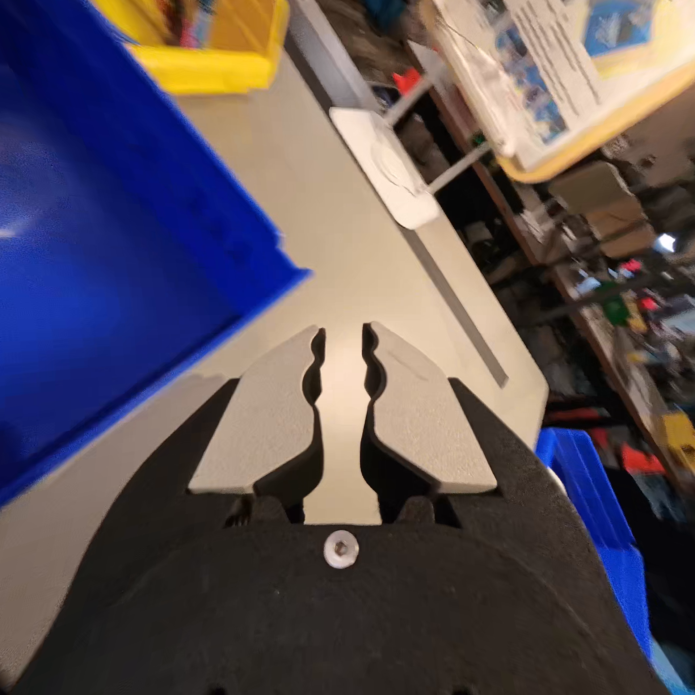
(1) How far is the surface at [640, 212] to the surface at [610, 502] in millimetres?
Solution: 1691 millimetres.
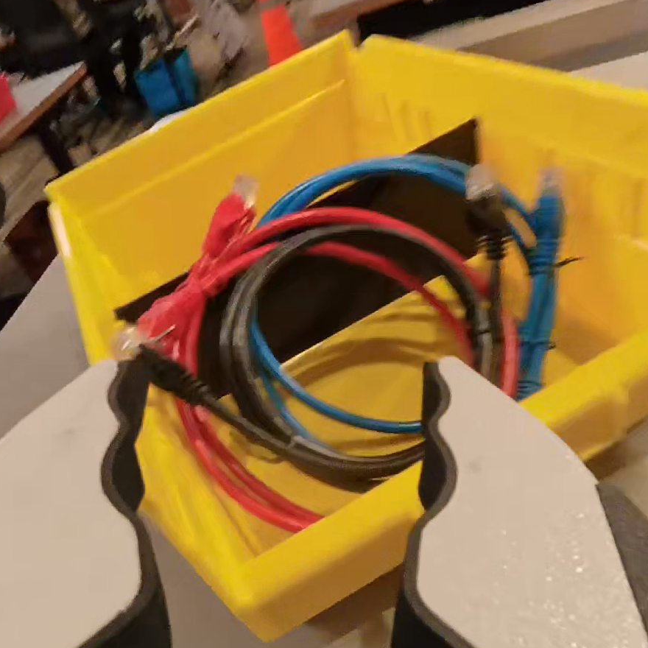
(2) How far is the surface at [376, 343] to the surface at [372, 121] in millimetres?
Solution: 156 millimetres.
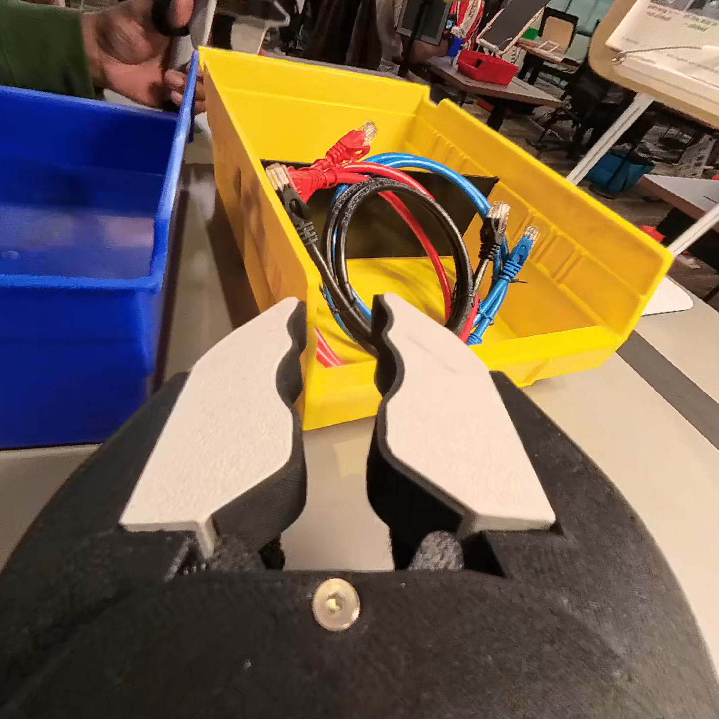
(3) How far is the surface at [542, 545] to the surface at [301, 265] in millimetres?
Solution: 110 millimetres.
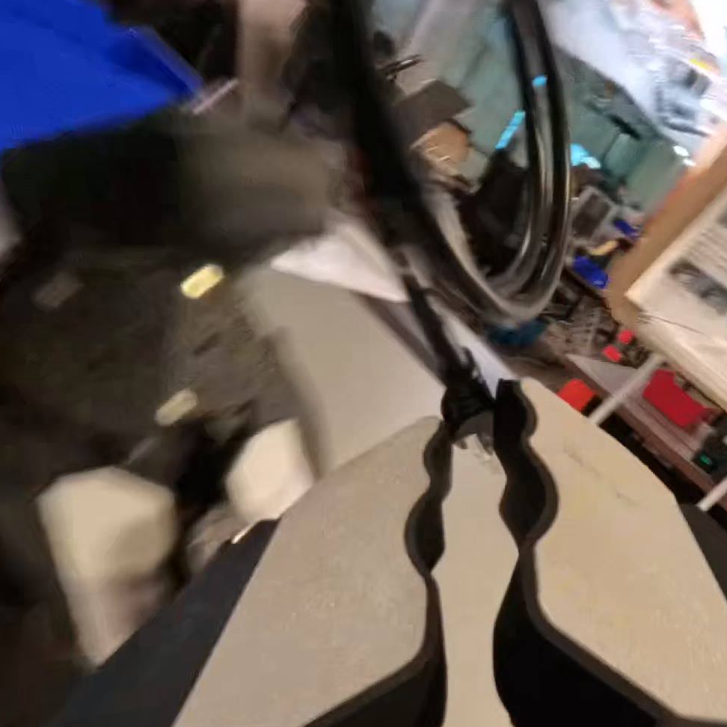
(4) How far is the surface at [375, 576] to the surface at [516, 307] in millimetres?
Solution: 69 millimetres.
